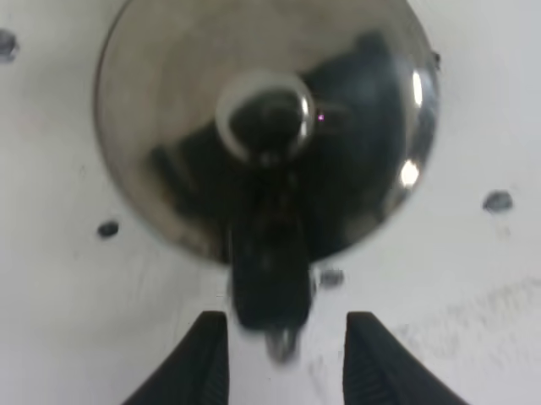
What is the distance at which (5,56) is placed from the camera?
21.9cm

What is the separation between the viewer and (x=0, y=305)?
22.9 cm
